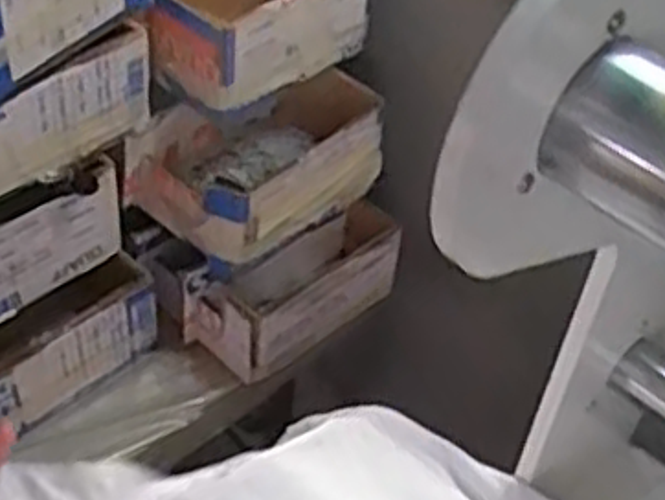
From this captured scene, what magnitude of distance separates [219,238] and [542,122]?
1.350 feet

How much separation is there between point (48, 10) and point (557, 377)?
0.348 metres

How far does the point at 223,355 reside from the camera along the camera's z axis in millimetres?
746

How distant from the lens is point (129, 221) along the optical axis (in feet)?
2.532

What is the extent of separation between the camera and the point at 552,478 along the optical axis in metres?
0.693

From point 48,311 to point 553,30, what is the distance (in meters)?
0.527

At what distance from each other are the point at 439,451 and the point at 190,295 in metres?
0.232

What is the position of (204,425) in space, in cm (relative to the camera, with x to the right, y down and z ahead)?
(-9.5, 13.0, 76.7)

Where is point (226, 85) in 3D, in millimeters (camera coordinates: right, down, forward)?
(-73, -112, 723)

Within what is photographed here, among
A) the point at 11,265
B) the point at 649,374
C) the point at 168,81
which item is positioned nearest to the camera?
the point at 649,374

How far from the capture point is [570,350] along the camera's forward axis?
1.705 ft

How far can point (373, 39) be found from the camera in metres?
0.846

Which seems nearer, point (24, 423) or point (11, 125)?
point (11, 125)

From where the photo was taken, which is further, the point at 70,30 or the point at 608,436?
the point at 608,436

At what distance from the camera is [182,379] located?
2.531ft

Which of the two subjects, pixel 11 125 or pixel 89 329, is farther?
pixel 89 329

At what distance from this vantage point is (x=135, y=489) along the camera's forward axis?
566mm

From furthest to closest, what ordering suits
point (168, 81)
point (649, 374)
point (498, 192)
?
point (168, 81), point (649, 374), point (498, 192)

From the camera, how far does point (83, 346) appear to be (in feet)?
2.377

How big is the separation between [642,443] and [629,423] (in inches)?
0.68

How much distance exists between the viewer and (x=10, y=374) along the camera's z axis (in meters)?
0.684

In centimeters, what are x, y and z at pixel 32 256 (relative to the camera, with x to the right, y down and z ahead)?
(-20.1, 0.4, 69.7)

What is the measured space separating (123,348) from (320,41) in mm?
263
